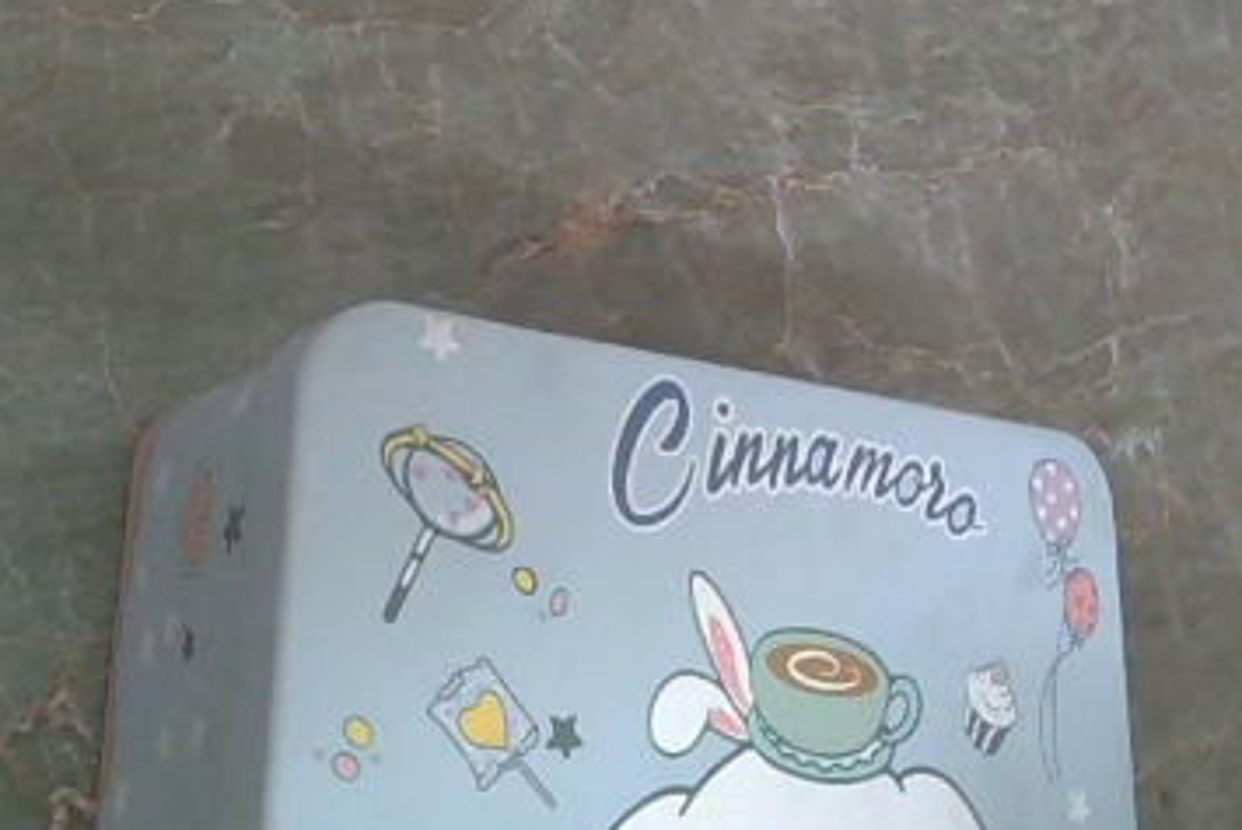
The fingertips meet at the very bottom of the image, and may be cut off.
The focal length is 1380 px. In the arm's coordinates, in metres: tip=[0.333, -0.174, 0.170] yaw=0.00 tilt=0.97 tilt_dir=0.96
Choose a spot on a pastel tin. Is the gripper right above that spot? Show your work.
Pastel tin: pixel (621, 733)
Going straight down, the gripper lands at: (17, 778)
Gap right in the image: about 0.060 m
Gap up in the image: about 0.006 m
Image right, in the arm's axes = (cos(yaw), sin(yaw)) = (cos(0.00), sin(0.00)) = (1.000, 0.000)
Image up, in the arm's axes = (-sin(yaw), cos(yaw)) = (0.000, 1.000)
Move = gap right * image right + gap up * image up = 0.060 * (1.000, 0.000) + 0.006 * (0.000, 1.000) = (0.060, 0.006) m
New position = tip + move = (0.333, -0.174) + (0.060, 0.006) = (0.393, -0.168) m
Distance to move = sqrt(0.060^2 + 0.006^2) = 0.060 m
Lined up (within 0.02 m)? 0.060 >= 0.02, so no
